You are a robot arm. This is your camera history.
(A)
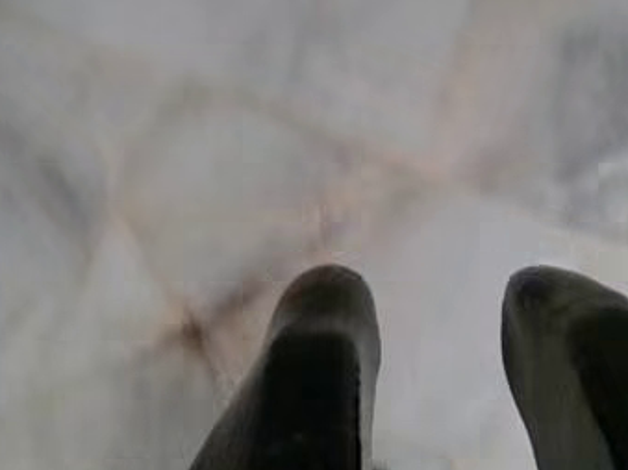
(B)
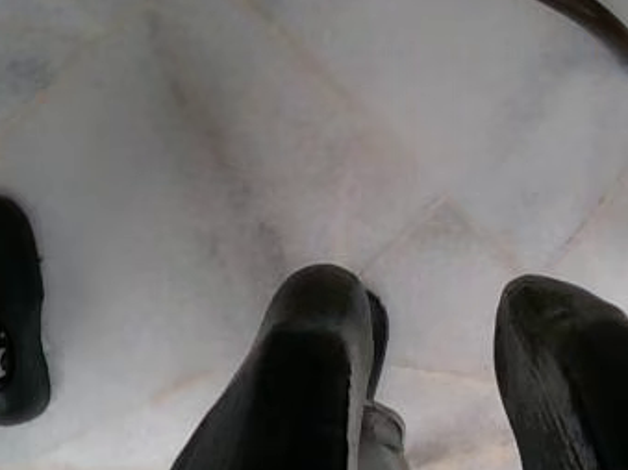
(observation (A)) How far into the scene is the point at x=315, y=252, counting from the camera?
69.0 cm.
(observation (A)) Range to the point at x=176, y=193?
72.5 cm.
